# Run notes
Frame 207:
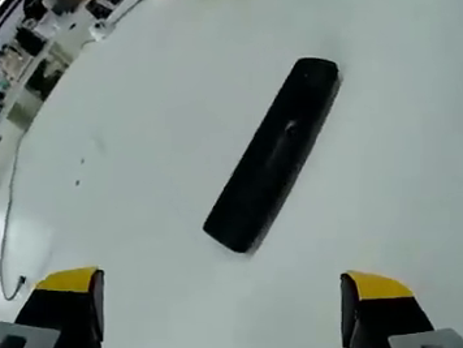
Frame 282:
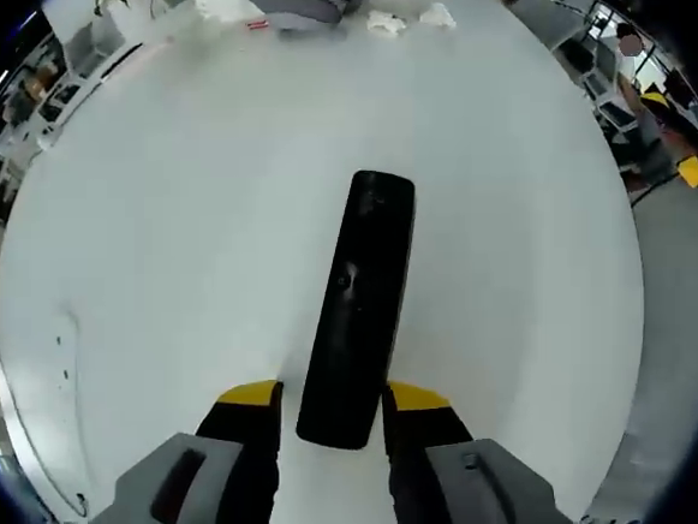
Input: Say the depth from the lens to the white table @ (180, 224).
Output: Approximately 15.1 cm.
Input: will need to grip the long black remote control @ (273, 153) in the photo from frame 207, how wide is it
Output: 4.1 cm wide.
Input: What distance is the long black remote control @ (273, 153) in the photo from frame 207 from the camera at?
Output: Close to 18.6 cm.
